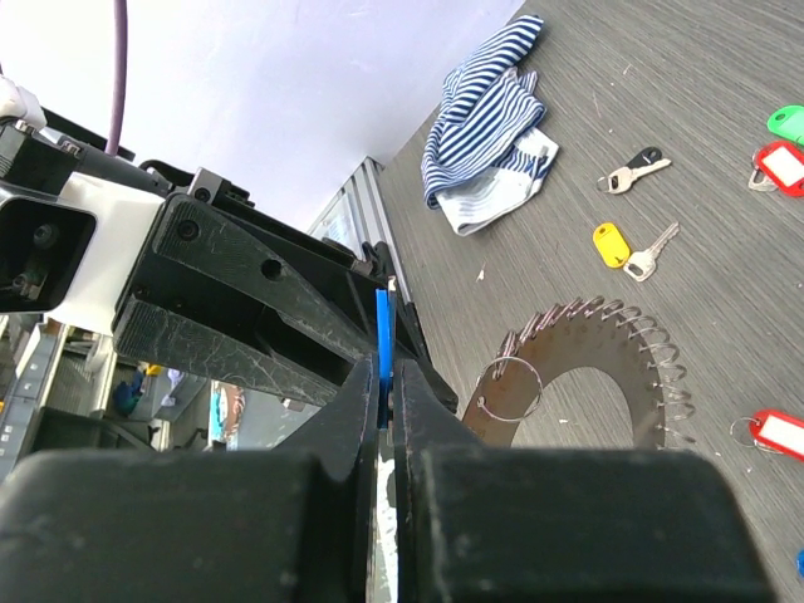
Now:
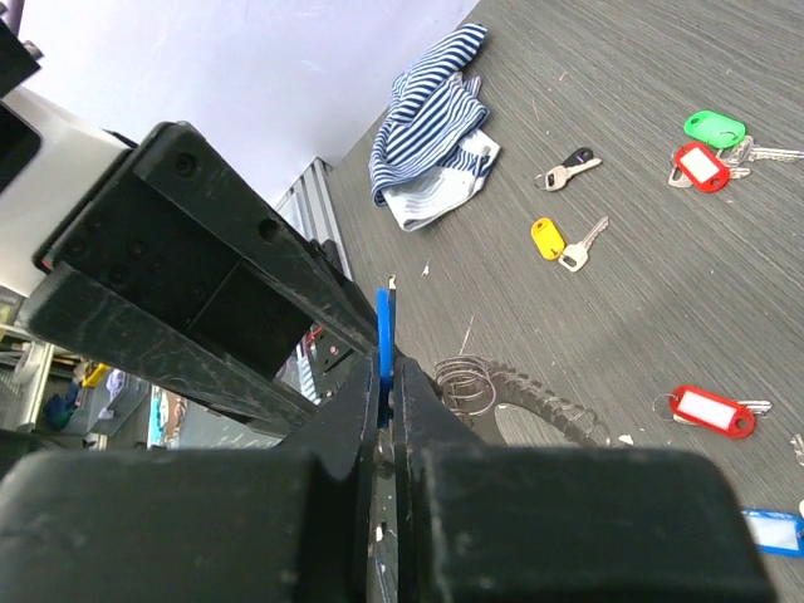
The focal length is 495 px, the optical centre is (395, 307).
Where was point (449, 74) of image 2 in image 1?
[503, 70]
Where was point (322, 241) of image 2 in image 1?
[374, 243]
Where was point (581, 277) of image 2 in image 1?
[648, 286]
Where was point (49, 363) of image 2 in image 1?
[117, 353]
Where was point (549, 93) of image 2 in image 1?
[612, 88]
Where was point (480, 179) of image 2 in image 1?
[537, 180]
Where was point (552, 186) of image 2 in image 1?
[615, 189]
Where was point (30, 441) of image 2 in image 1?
[101, 427]
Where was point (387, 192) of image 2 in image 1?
[440, 195]
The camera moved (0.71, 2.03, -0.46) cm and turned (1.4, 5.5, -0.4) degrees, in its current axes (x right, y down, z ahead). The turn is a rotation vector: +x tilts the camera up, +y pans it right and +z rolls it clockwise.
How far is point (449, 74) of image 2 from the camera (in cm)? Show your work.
In image 1: (503, 70)
Lens distortion: small
Without the rotation = (503, 70) rotated by (-1.4, -5.5, 0.4) degrees = (455, 89)
Disparity in y = 89 − 74 = 15 px
Pixels from centre = 89 − 307 = -218 px
Depth = (focal length × move down − pixels from centre × move ahead) / disparity = (495 × 2.03 − (-218) × (-0.46)) / 15 = (1004.85 − 100.28) / 15 = 904.57 / 15 = 60.3 cm
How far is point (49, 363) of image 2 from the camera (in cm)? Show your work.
In image 1: (117, 353)
Lens distortion: small
Without the rotation = (117, 353) rotated by (-1.4, -5.5, 0.4) degrees = (49, 366)
Disparity in y = 366 − 363 = 3 px, too small to triangulate
Depth by eye ≈ 361.0 cm
